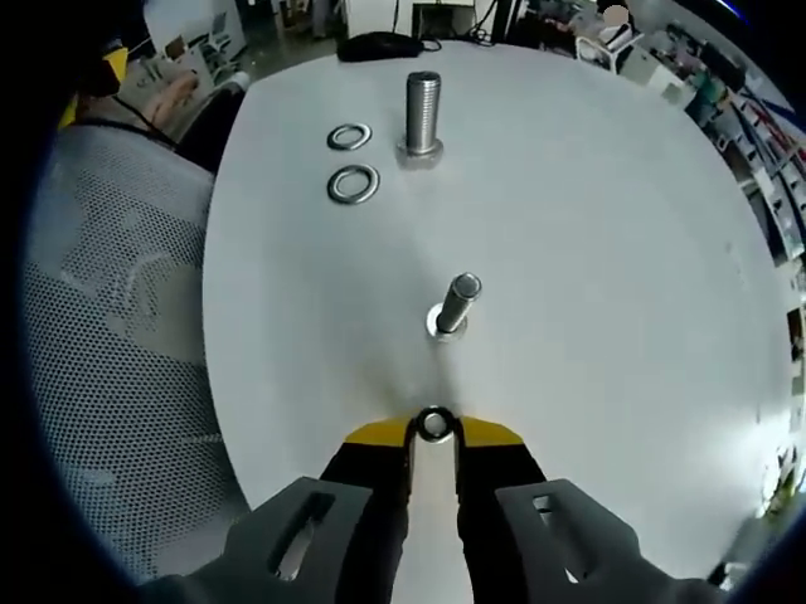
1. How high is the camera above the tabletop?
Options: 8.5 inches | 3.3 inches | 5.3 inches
5.3 inches
